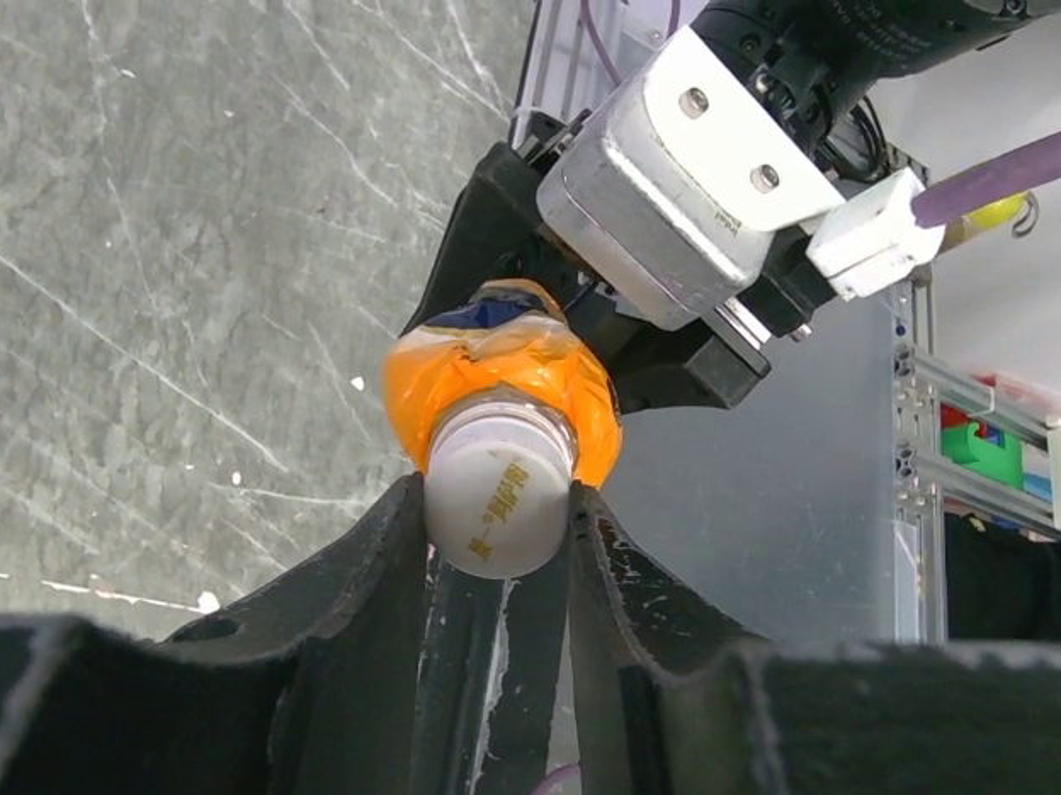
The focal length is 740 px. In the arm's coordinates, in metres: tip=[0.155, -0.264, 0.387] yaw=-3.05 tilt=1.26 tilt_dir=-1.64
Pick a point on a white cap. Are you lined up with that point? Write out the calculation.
White cap: pixel (499, 462)
Where the gripper would land if it went straight down: (505, 498)
Error right in the picture ≈ -0.007 m
Error up in the picture ≈ 0.004 m
Picture right, in the arm's axes = (cos(yaw), sin(yaw)) = (cos(-3.05), sin(-3.05)) = (-0.996, -0.091)
Picture up, in the arm's axes = (-sin(yaw), cos(yaw)) = (0.091, -0.996)
Move = error right × picture right + error up × picture up = -0.007 × (-0.996, -0.091) + 0.004 × (0.091, -0.996) = (0.007, -0.003) m
Goal = tip + move = (0.155, -0.264) + (0.007, -0.003) = (0.162, -0.267) m
Distance to move = √(0.007² + (-0.003)²) = 0.008 m
Lined up (within 0.02 m)? 0.008 < 0.02, so yes
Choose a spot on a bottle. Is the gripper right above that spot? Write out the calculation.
Bottle: pixel (499, 400)
Where the gripper would land if it went straight down: (505, 498)
Error right in the picture ≈ -0.003 m
Error up in the picture ≈ 0.019 m
Picture right, in the arm's axes = (cos(yaw), sin(yaw)) = (cos(-3.05), sin(-3.05)) = (-0.996, -0.091)
Picture up, in the arm's axes = (-sin(yaw), cos(yaw)) = (0.091, -0.996)
Move = error right × picture right + error up × picture up = -0.003 × (-0.996, -0.091) + 0.019 × (0.091, -0.996) = (0.005, -0.019) m
Goal = tip + move = (0.155, -0.264) + (0.005, -0.019) = (0.160, -0.283) m
Distance to move = √(0.005² + (-0.019)²) = 0.01965 m
Lined up (within 0.02 m)? 0.01965 < 0.02, so yes
